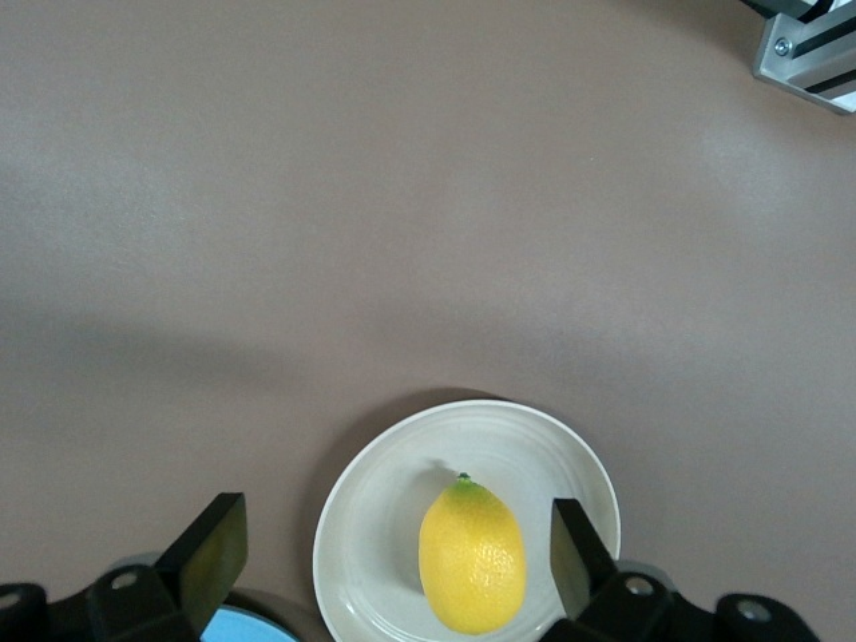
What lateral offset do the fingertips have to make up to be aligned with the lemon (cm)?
3.1 cm right
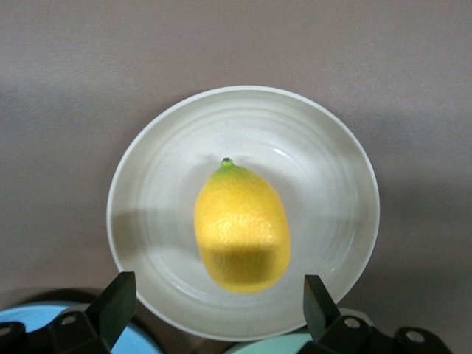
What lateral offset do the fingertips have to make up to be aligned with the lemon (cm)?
1.3 cm right
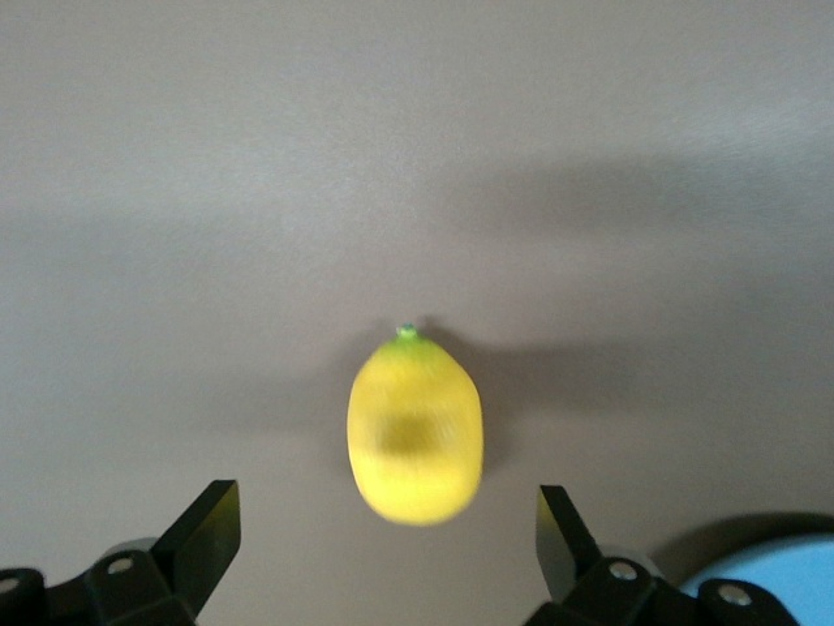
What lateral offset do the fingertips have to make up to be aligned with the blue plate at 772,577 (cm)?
18.8 cm right
